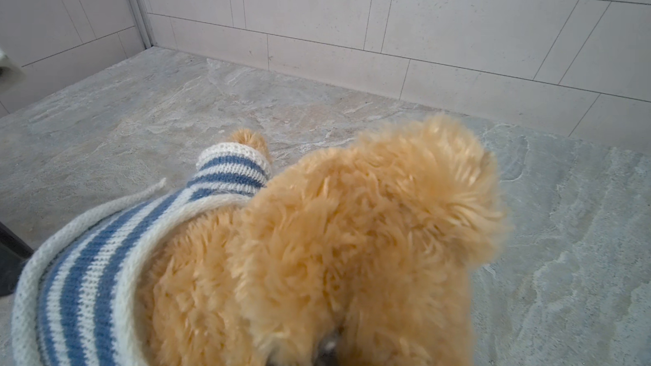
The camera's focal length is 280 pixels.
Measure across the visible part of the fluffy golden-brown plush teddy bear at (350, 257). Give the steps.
True span ≈ 11.6 cm
Endpoints: (153, 257), (491, 257)
Span in pixels = 491 - 153 = 338 px
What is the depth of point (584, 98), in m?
0.477
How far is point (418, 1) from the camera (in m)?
0.502
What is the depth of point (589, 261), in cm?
32.9
